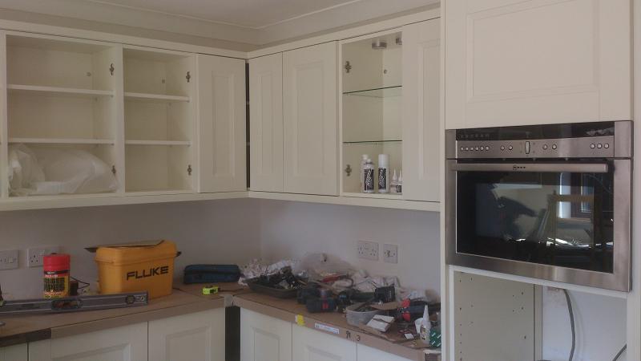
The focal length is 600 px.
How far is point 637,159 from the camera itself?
5.35 feet

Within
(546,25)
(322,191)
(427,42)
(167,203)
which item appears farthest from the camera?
(167,203)

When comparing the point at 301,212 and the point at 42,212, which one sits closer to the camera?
the point at 42,212

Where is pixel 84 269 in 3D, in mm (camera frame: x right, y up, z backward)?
(-1289, -484, -3271)

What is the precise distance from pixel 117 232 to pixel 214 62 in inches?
43.4

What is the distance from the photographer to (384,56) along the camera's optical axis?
9.73 ft

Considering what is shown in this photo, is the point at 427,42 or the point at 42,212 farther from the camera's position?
the point at 42,212

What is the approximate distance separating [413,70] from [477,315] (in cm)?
104

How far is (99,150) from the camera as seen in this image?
10.3 feet

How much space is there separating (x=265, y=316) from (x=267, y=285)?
0.63 ft

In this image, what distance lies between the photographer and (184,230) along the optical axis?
369 centimetres

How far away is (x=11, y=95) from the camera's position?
2953mm

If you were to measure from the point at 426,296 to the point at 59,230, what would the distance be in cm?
194

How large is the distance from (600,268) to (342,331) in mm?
1218

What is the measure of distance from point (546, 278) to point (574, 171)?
34cm

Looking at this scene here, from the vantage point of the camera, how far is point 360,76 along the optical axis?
2932 millimetres

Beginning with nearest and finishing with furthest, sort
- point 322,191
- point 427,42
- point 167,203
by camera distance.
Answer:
point 427,42 → point 322,191 → point 167,203

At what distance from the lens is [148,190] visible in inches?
130

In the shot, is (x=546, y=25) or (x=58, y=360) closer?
(x=546, y=25)

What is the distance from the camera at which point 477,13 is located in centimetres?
197

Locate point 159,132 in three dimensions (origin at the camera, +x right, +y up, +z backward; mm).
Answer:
(-933, 276, -3463)

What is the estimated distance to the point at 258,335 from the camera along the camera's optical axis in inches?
123

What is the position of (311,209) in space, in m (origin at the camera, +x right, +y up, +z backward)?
(-0.06, -0.18, -3.70)
